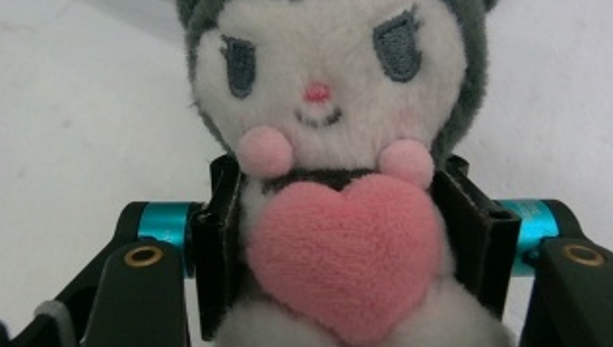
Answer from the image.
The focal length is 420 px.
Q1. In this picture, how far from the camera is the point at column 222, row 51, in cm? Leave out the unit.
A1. 6.8

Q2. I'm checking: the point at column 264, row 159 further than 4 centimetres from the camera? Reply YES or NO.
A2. YES

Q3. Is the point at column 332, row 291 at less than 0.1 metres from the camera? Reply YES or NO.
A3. YES

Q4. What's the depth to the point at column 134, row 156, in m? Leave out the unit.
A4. 0.196

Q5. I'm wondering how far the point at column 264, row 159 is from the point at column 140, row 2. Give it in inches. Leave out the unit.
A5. 8.4

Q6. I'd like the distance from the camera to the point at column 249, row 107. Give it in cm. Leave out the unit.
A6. 6.8

